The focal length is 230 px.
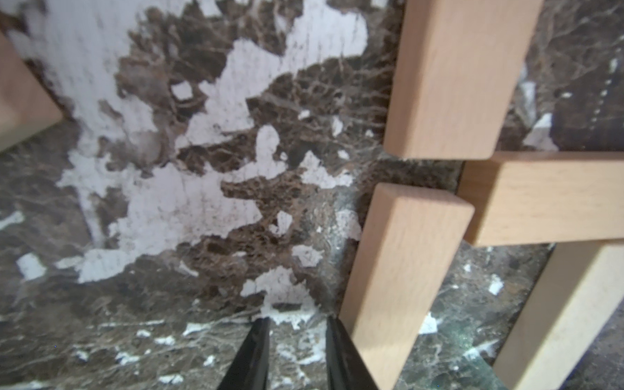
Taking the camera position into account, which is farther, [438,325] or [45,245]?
[438,325]

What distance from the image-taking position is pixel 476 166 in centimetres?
8.5

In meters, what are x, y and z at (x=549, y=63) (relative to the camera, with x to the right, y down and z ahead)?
(0.078, -0.041, 0.083)

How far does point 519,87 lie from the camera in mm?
84

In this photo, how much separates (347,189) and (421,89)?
0.036 m

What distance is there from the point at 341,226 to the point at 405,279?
0.028 m

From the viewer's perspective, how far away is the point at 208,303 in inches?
3.58

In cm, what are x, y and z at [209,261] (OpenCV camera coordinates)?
(-3.8, 2.3, 8.5)

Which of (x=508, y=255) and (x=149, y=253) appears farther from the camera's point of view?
(x=508, y=255)

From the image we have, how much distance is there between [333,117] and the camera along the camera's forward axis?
75 millimetres

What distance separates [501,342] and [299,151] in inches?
6.10

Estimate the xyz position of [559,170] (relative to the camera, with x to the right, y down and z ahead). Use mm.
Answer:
(80, -7, 81)

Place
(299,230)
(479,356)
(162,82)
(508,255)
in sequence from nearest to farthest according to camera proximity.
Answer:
(162,82), (299,230), (508,255), (479,356)

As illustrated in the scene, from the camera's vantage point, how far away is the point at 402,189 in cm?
7.9

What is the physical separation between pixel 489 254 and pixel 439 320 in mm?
39

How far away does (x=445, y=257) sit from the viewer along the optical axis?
0.084 m

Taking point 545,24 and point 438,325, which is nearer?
point 545,24

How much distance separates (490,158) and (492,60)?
30 mm

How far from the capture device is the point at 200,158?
0.072 metres

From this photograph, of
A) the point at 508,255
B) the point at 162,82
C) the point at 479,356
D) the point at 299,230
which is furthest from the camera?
the point at 479,356

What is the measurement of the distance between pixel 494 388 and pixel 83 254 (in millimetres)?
230

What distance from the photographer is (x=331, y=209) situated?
0.086m

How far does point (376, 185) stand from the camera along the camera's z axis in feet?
0.284
